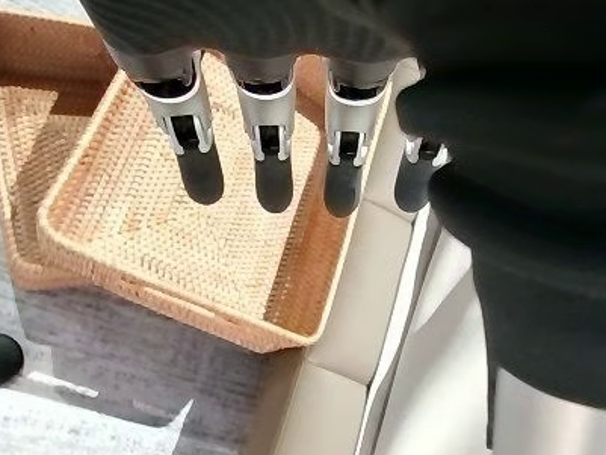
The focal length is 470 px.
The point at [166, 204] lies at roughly 53.3 centimeters from the camera.
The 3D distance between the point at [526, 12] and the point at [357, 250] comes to 48.2 centimeters.
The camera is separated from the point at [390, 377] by 46.9 centimeters.
